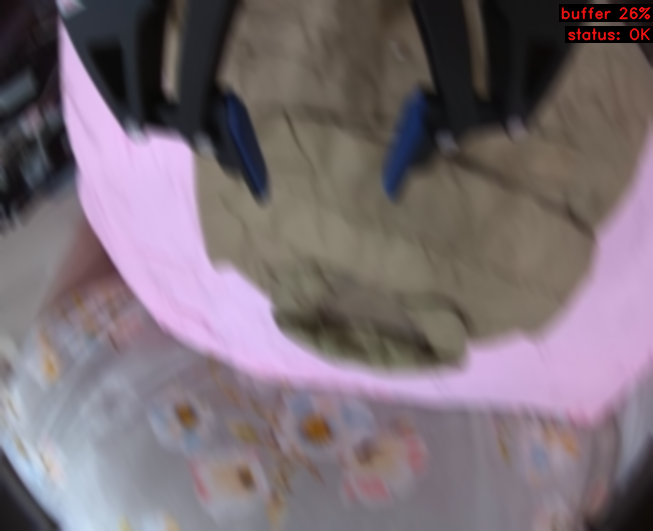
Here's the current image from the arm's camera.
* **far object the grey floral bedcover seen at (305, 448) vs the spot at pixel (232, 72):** the grey floral bedcover seen at (305, 448)
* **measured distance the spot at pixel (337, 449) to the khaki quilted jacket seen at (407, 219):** 49.6 centimeters
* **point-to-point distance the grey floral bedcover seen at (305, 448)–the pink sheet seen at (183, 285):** 44.9 centimeters
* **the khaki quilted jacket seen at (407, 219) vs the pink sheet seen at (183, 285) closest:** the khaki quilted jacket
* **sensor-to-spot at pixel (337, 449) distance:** 42.9 centimeters
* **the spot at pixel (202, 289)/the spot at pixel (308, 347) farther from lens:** the spot at pixel (202, 289)
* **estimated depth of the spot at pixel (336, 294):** 33.4 centimeters
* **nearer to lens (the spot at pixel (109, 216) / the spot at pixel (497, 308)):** the spot at pixel (497, 308)
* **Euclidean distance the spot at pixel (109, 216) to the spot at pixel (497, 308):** 75.0 centimeters
